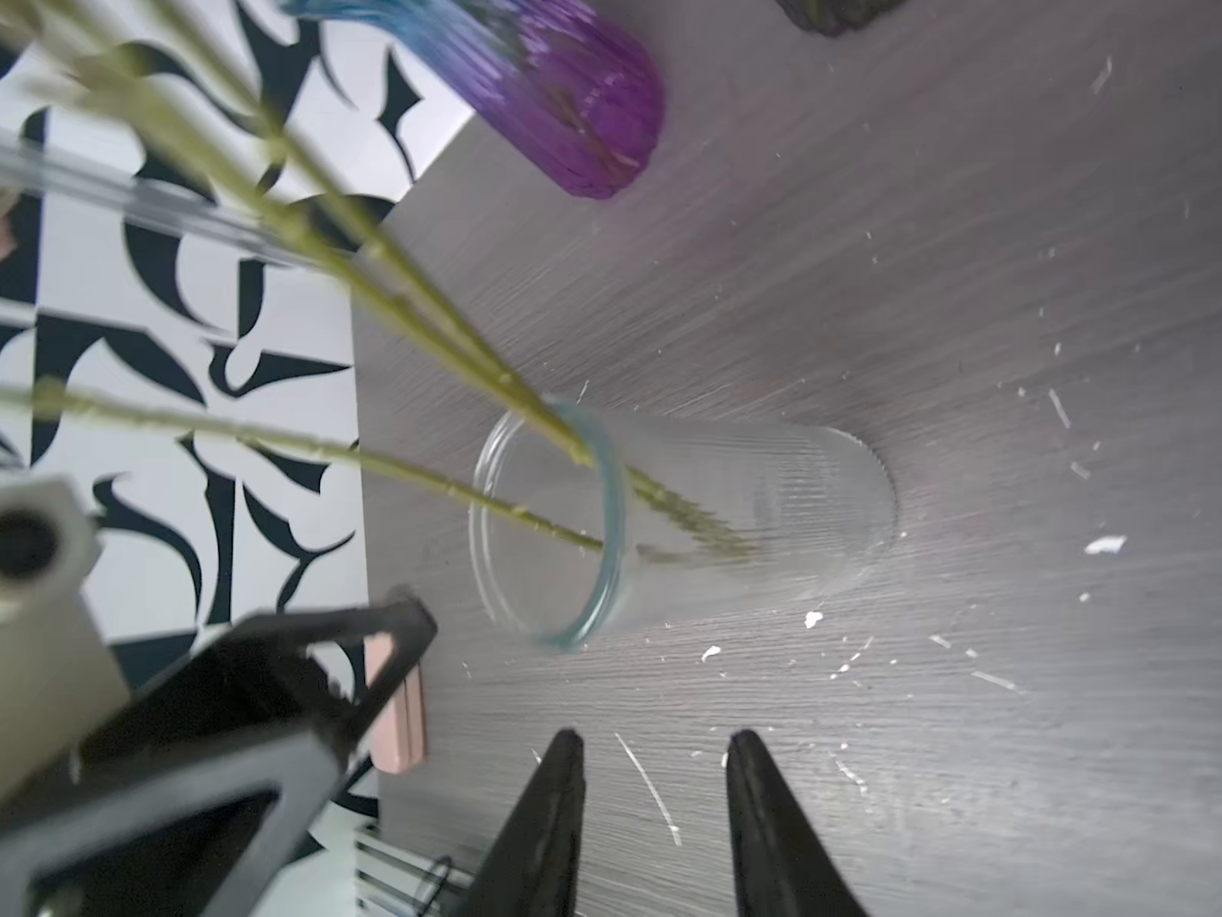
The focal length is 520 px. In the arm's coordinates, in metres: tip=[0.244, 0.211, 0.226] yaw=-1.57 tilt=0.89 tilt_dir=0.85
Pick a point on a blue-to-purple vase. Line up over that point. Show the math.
Blue-to-purple vase: pixel (560, 80)
Going straight down, the gripper lands at: (954, 591)
Gap right in the picture ≈ -0.180 m
Gap up in the picture ≈ 0.279 m
Picture right, in the arm's axes = (cos(yaw), sin(yaw)) = (cos(-1.57), sin(-1.57)) = (0.001, -1.000)
Picture up, in the arm's axes = (-sin(yaw), cos(yaw)) = (1.000, 0.001)
Move = gap right × picture right + gap up × picture up = -0.180 × (0.001, -1.000) + 0.279 × (1.000, 0.001) = (0.279, 0.180) m
Goal = tip + move = (0.244, 0.211) + (0.279, 0.180) = (0.523, 0.391) m
Length of the move = √(0.279² + 0.180²) = 0.332 m
Lined up before moving (within 0.02 m)? 0.332 ≥ 0.02, so no
